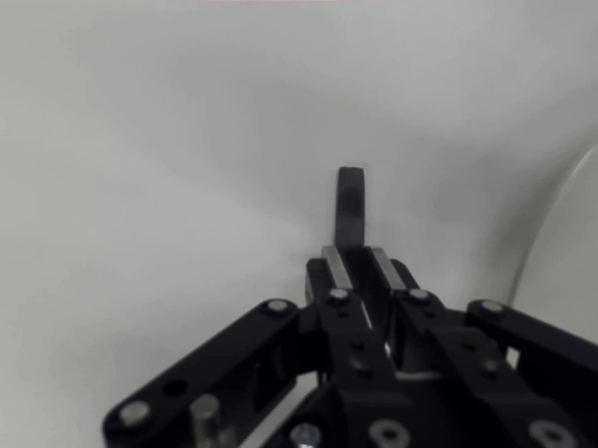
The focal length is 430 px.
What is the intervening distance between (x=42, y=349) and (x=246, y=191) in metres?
0.106

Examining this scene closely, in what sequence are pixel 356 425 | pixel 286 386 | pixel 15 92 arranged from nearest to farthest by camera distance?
pixel 356 425
pixel 286 386
pixel 15 92

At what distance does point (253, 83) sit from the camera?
6.60 inches

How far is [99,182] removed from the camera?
166 mm

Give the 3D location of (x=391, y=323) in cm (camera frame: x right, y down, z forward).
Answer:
(2.8, 3.1, 13.3)

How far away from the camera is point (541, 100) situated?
0.573ft

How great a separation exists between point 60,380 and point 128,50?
13.7 centimetres

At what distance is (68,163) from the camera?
6.48 inches

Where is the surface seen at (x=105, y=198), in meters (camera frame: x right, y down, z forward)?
(-0.078, -0.010, 0.166)

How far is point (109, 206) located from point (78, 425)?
91mm

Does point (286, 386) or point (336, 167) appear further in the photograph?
point (336, 167)

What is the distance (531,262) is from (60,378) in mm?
186

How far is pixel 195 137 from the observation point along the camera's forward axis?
167mm

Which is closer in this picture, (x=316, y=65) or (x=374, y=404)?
(x=374, y=404)

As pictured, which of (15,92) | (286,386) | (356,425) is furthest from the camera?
(15,92)

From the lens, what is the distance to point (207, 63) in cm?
16.6

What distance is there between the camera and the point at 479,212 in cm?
17.5

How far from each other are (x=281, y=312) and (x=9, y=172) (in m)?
0.129

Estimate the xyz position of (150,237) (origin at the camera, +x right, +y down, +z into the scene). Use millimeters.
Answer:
(-60, 5, 168)

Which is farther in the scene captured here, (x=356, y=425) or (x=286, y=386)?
(x=286, y=386)

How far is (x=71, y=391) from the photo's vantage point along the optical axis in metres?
0.169

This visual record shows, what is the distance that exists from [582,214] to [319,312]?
4.16 inches

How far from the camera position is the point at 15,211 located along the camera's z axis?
0.539 feet
